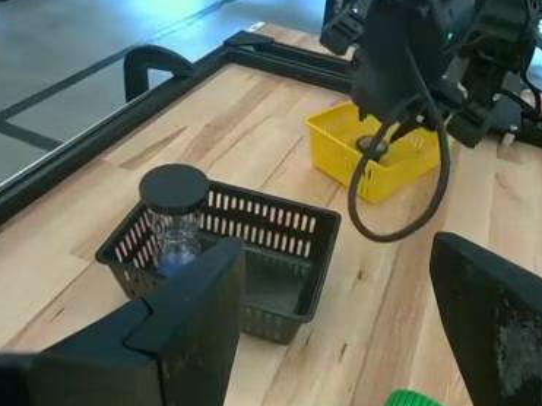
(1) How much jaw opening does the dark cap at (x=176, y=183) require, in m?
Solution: 0.044
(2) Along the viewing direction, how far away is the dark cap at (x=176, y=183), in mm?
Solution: 317
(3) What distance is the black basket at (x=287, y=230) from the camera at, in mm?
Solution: 399
